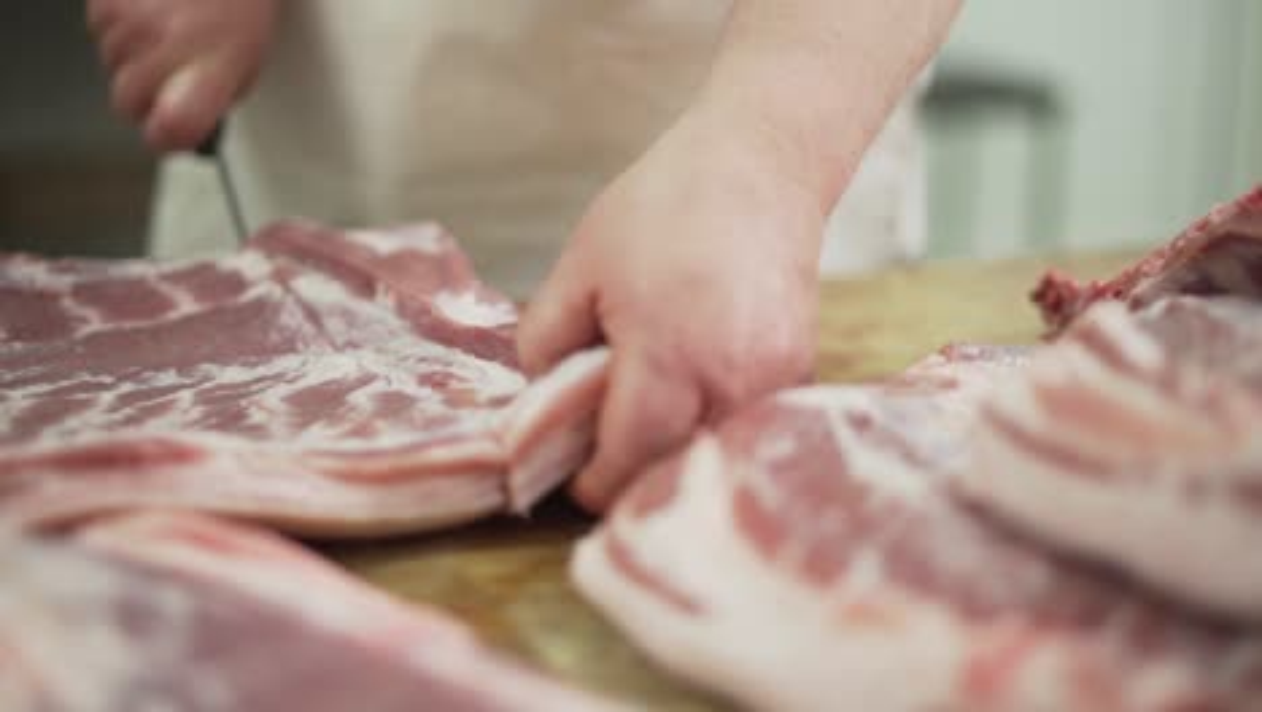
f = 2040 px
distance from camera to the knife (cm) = 113
